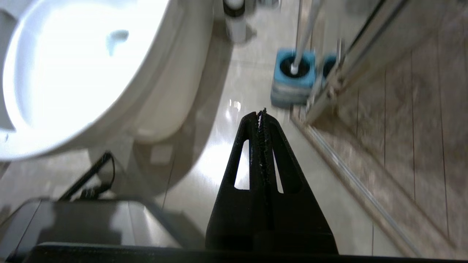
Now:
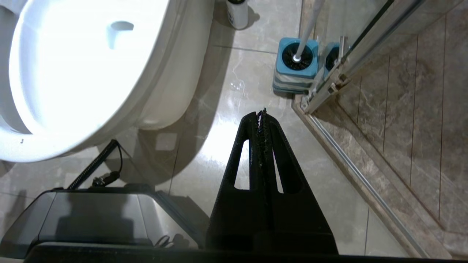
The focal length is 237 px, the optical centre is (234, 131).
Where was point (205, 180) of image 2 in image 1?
[201, 193]
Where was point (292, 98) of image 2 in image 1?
[290, 109]
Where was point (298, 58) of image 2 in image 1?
[296, 67]
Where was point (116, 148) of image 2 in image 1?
[109, 160]
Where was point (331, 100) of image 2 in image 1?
[329, 112]
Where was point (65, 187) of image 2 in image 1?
[52, 198]
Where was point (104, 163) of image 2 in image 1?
[95, 175]
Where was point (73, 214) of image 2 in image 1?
[57, 225]
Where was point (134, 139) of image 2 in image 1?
[128, 152]
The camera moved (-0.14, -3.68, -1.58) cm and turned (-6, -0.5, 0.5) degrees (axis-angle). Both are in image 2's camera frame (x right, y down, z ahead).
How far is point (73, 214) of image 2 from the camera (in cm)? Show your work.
Same point in image 1: (57, 225)
Lens distortion: small
With the camera's turn undone = (57, 225) rotated by (6, 0.5, -0.5) degrees = (67, 198)
Disparity in y = 198 - 214 = -16 px
Pixels from centre = 198 - 131 = 67 px
Depth = (focal length * move down - pixels from centre * move ahead) / disparity = (237 * (-3.68) - 67 * (-1.58)) / (-16) = (-872.16 - (-105.86)) / (-16) = -766.3 / (-16) = 47.9 cm
